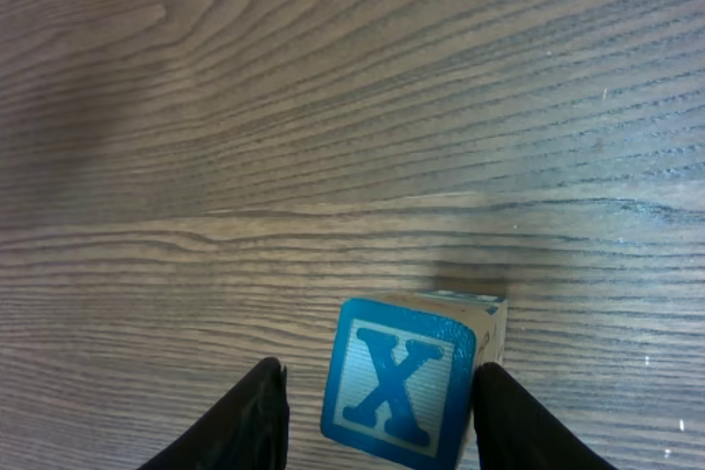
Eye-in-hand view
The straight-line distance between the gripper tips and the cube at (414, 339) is 14 millimetres.
